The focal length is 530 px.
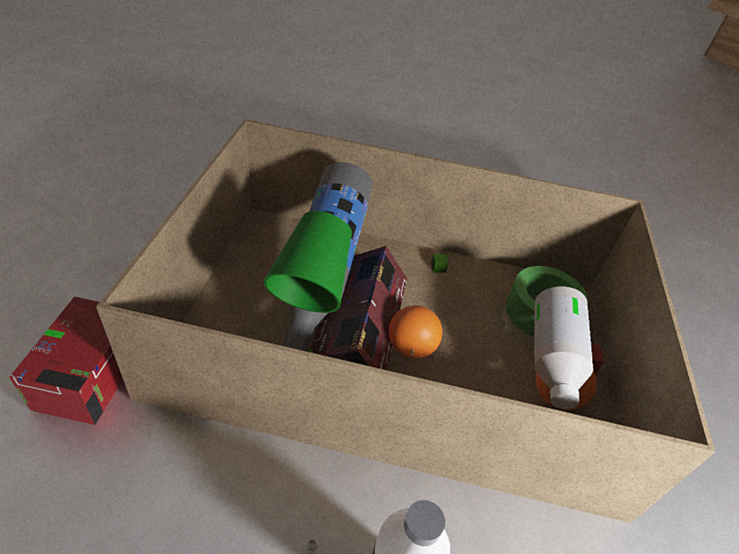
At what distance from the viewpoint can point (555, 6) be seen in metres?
1.943

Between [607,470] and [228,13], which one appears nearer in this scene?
[607,470]

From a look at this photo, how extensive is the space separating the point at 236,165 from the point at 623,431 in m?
0.622

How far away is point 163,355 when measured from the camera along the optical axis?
56.2cm

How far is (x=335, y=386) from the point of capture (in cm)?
53.7

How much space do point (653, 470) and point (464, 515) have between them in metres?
0.201

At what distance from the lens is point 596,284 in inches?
34.19

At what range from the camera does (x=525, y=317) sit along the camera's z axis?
77.5 centimetres

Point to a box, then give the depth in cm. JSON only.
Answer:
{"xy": [70, 367], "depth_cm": 59.0}

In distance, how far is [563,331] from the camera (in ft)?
2.042

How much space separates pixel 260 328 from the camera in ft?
2.432

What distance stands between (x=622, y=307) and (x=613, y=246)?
0.122 meters

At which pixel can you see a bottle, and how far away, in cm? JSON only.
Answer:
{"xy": [563, 343], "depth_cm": 61.0}

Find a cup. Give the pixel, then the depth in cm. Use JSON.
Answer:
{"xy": [313, 262], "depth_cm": 57.1}

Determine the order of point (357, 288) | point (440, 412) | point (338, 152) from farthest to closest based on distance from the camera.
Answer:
1. point (338, 152)
2. point (357, 288)
3. point (440, 412)

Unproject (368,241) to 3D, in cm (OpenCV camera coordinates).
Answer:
(-0.2, -6.0, 89.7)

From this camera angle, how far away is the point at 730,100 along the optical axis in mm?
1501

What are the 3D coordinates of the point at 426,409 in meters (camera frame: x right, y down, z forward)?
(0.057, 0.132, 0.533)

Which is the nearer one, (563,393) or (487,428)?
(487,428)

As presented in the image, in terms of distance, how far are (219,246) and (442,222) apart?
35.3 centimetres
